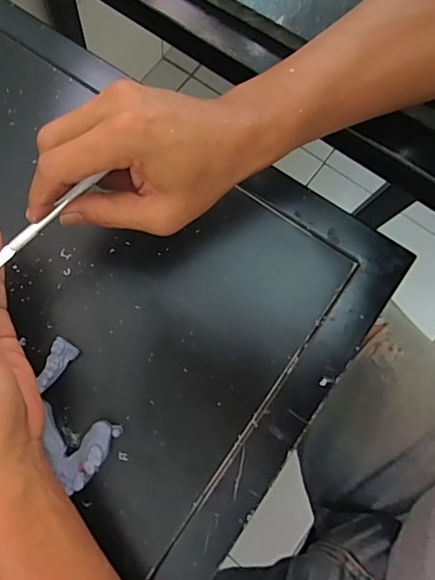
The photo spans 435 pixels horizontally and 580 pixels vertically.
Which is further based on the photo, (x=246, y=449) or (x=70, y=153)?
(x=246, y=449)

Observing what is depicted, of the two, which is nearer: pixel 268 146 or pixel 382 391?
pixel 268 146

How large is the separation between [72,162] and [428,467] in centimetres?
43.1

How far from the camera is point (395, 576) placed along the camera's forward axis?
0.431 m

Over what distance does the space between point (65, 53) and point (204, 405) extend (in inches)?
13.29

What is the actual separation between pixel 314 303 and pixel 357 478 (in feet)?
0.715

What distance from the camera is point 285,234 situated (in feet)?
1.331

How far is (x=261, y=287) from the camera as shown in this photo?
0.398 meters

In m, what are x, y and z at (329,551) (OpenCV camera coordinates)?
(0.094, 0.238, 0.520)

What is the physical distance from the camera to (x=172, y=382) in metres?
0.374

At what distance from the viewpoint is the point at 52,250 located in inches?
14.71

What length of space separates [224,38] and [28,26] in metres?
0.192

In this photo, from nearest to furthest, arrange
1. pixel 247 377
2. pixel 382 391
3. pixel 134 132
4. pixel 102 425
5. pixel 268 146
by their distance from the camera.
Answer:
pixel 134 132 < pixel 268 146 < pixel 102 425 < pixel 247 377 < pixel 382 391

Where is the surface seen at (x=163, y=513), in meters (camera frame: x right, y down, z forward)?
(-0.044, 0.153, 0.359)

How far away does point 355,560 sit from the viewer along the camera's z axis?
0.490 metres

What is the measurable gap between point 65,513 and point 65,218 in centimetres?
17.9

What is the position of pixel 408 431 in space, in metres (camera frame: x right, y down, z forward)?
(0.168, 0.124, 0.513)

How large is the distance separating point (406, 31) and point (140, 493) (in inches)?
13.99

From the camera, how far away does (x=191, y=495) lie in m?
0.363

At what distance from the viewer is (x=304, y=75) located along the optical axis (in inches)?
11.59

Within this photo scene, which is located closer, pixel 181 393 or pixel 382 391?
pixel 181 393

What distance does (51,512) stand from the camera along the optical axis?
0.284m

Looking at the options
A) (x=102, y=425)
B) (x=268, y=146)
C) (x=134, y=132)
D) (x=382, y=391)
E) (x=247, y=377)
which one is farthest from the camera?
(x=382, y=391)
